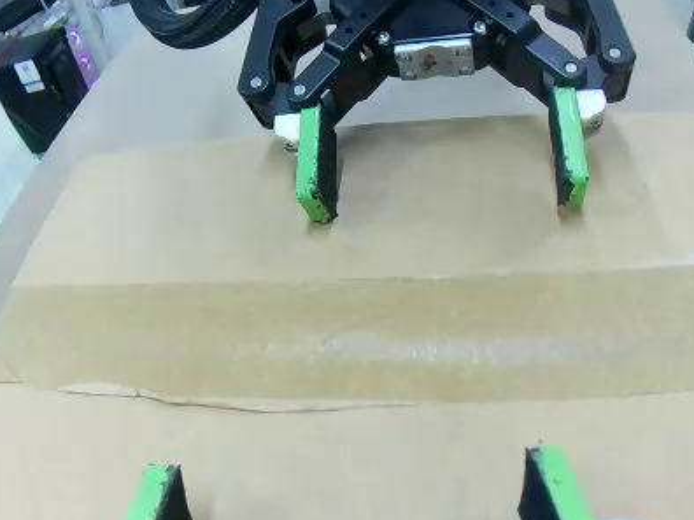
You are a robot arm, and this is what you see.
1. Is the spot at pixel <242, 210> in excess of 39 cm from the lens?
Nope.
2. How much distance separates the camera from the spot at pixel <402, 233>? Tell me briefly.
Around 20.7 cm.
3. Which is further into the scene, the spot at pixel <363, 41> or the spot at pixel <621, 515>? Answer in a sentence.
The spot at pixel <363, 41> is further away.
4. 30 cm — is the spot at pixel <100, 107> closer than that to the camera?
Nope.
